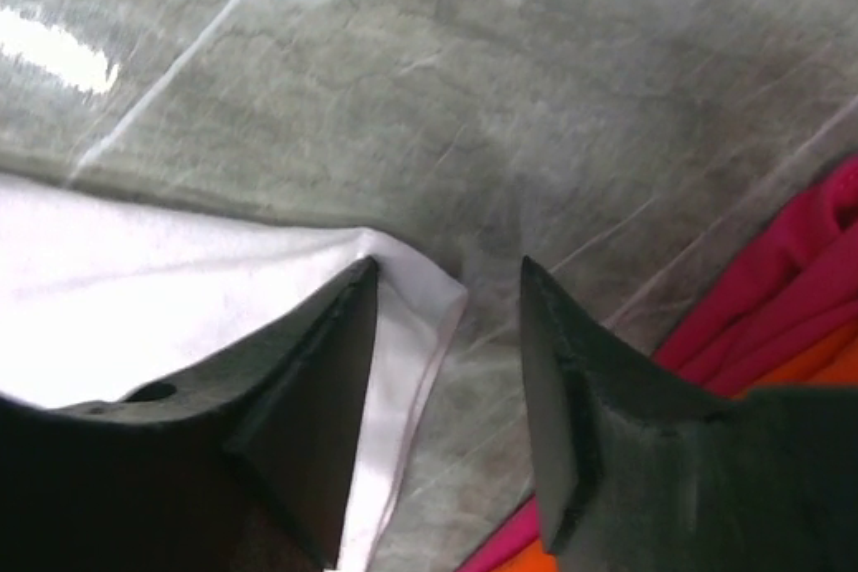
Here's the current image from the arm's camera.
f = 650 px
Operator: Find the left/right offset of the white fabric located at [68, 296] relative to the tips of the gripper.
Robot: My estimate is 8.4 centimeters to the left.
